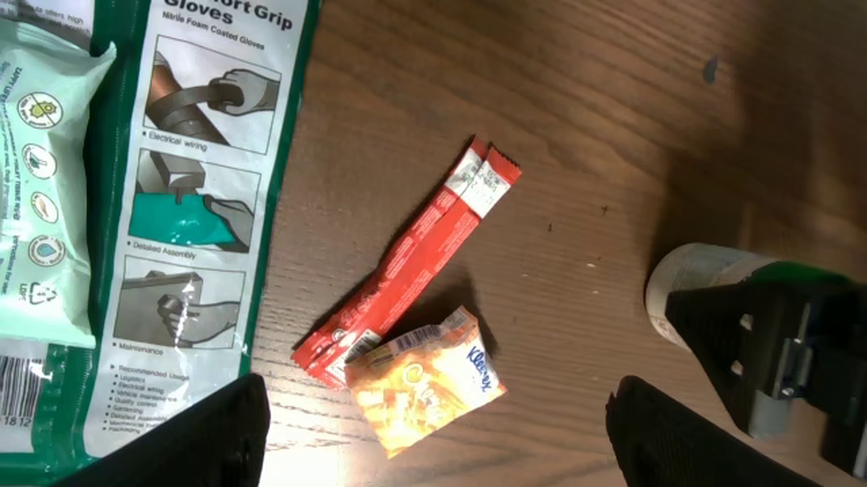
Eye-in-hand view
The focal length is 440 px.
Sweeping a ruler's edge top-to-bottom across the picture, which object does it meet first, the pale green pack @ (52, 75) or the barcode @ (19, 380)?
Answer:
the pale green pack
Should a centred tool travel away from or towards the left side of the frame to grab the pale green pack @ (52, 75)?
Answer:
towards
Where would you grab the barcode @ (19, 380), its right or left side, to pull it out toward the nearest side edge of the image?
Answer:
left
